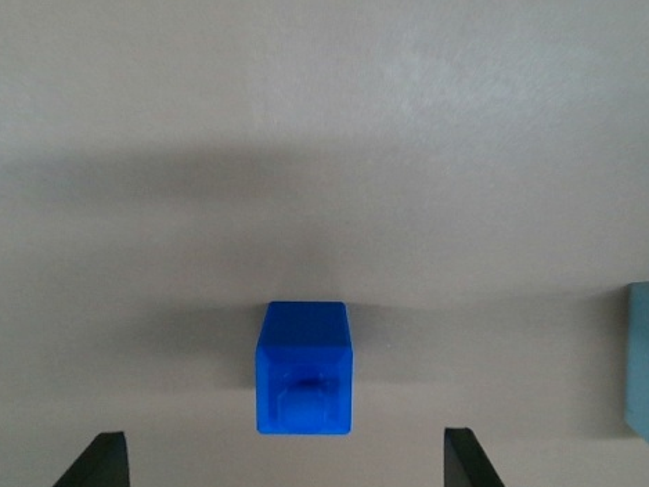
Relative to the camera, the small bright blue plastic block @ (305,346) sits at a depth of 24.4 cm.
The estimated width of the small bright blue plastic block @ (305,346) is 4.3 cm.
